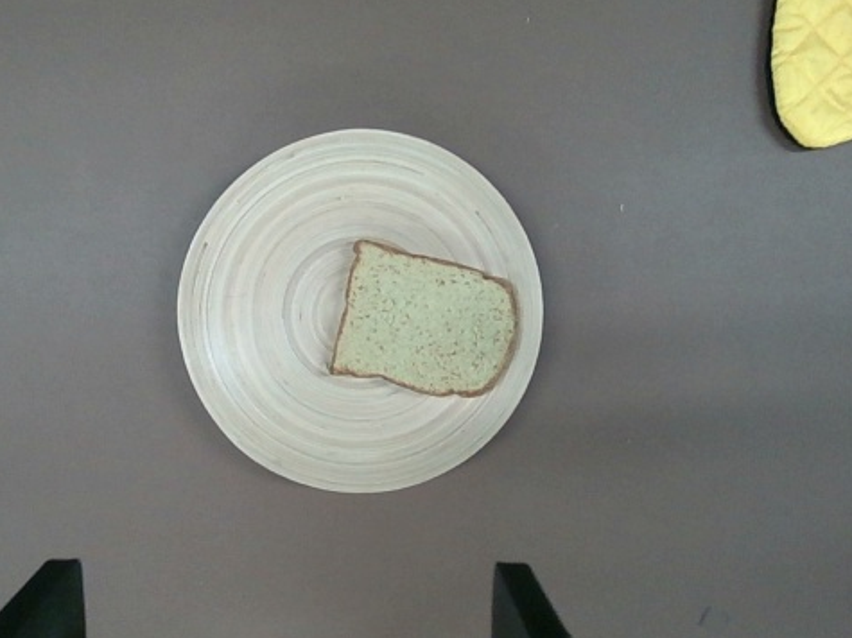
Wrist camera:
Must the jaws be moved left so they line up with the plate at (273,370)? Yes
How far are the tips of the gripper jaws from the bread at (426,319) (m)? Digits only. 0.43
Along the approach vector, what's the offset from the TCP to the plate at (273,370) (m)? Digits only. 0.44
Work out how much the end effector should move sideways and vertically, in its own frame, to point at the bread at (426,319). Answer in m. right: 0.09 / up: 0.04
